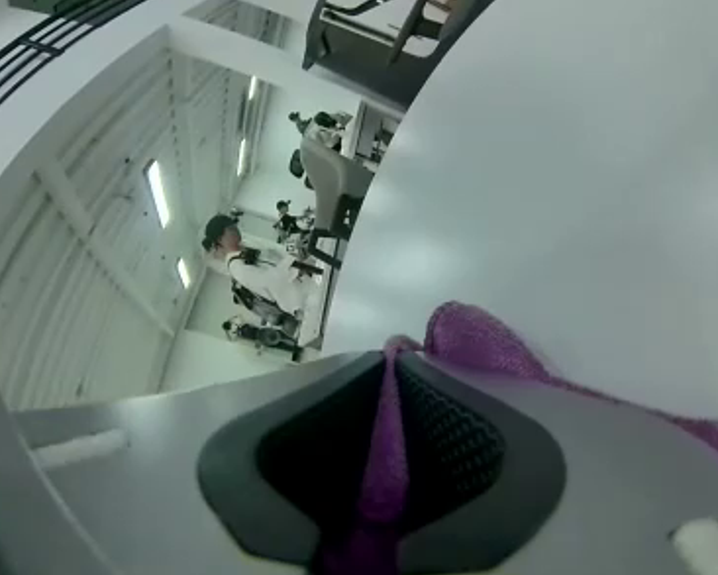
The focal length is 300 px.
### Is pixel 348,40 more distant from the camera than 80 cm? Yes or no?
yes

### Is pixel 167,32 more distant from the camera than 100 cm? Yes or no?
yes

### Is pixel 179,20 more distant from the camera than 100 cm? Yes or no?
yes

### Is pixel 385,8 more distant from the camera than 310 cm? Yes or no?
no

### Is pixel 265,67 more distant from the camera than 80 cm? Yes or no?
yes

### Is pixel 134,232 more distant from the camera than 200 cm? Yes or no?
yes

